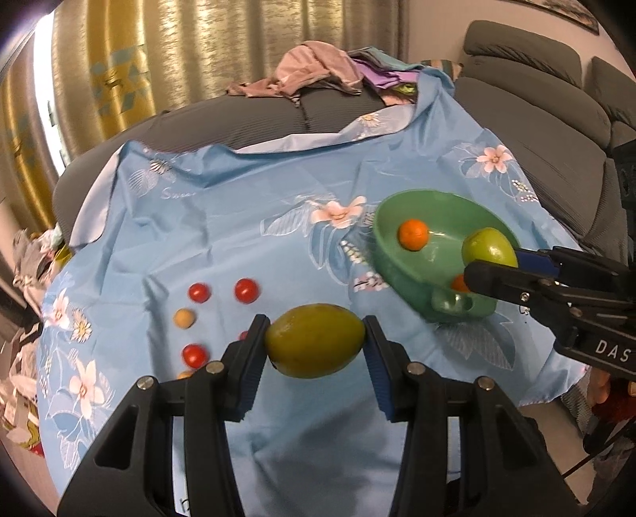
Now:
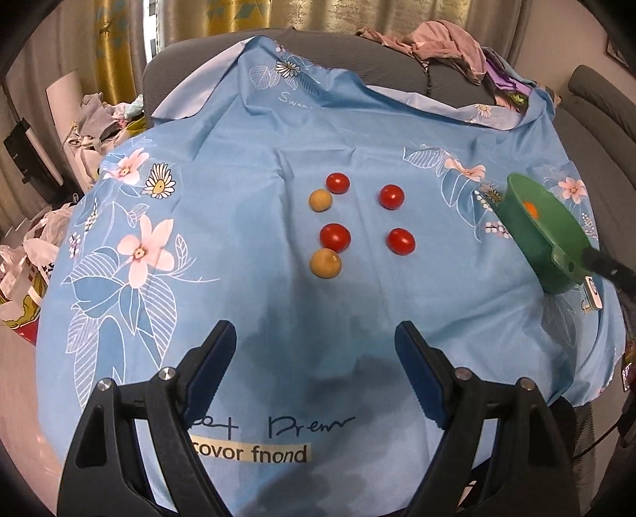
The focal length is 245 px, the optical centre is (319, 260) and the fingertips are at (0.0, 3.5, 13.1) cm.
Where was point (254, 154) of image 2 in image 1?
[132, 287]
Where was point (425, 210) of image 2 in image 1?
[289, 286]
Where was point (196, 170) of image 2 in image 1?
[99, 311]
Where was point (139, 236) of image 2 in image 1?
[79, 376]
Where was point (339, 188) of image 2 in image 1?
[200, 298]
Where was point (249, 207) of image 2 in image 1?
[133, 343]
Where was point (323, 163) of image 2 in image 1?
[187, 272]
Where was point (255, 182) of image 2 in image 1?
[134, 317]
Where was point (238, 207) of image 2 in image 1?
[127, 343]
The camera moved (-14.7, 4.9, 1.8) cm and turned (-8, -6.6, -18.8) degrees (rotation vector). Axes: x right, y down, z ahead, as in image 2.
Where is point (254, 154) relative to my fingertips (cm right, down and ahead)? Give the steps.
Same point in image 1: (132, 287)
Lens distortion: too large to triangulate
Depth ≈ 28.3 cm
Right of the camera ≈ -8.2 cm
Down from the camera ≈ -13.4 cm
Offset = (right, down, depth) − fingertips = (-8.2, -13.4, 28.3) − (0.0, 3.5, 13.1) = (-8.2, -16.9, 15.2) cm
Between the fingers? no
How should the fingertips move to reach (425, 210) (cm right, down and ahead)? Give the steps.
Same point in image 1: (289, 286)
Lens distortion: too large to triangulate
Depth ≈ 29.8 cm
Right of the camera ≈ 14.1 cm
Down from the camera ≈ -6.5 cm
Offset = (right, down, depth) − fingertips = (14.1, -6.5, 29.8) − (0.0, 3.5, 13.1) = (14.1, -10.0, 16.7) cm
Between the fingers? no
